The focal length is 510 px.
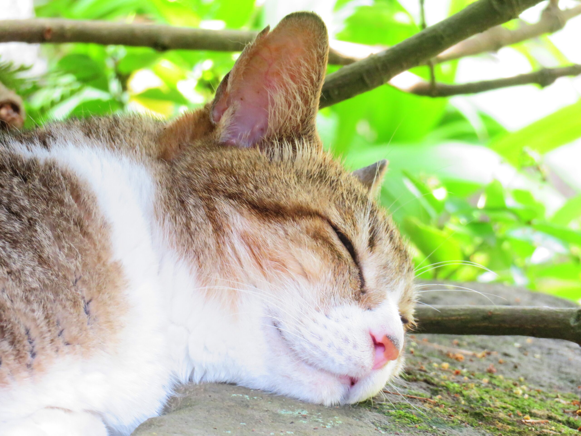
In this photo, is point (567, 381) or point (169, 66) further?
point (169, 66)

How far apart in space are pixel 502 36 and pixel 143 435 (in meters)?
2.65

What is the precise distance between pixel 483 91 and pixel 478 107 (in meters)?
2.44

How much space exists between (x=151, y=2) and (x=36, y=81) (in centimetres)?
144

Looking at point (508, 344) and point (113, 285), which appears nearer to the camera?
point (113, 285)

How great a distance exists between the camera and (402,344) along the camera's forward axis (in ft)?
5.26

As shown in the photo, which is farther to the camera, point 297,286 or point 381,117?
point 381,117

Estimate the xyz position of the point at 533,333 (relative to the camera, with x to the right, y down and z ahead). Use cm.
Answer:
(87, 41, 182)

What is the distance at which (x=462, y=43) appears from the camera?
2818 mm

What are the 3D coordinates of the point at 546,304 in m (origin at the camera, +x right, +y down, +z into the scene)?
(1.50, 0.50, 2.97)

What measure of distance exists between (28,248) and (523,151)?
2.74 m

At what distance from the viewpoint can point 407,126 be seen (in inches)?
184

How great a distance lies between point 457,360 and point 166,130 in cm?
162

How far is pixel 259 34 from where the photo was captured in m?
1.61

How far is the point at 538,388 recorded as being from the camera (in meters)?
2.06

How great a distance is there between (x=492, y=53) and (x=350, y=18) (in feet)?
3.78

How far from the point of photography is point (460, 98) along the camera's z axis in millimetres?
4598

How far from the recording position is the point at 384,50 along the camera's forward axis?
7.34 feet

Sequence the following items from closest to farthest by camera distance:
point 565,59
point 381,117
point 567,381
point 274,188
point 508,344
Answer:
point 274,188, point 567,381, point 508,344, point 565,59, point 381,117

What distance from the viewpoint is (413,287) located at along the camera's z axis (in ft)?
6.32

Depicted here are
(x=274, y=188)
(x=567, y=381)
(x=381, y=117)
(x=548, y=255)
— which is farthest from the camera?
(x=381, y=117)

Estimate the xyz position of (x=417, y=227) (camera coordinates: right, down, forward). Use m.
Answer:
(0.81, 0.06, 3.25)

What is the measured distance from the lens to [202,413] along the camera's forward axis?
130cm
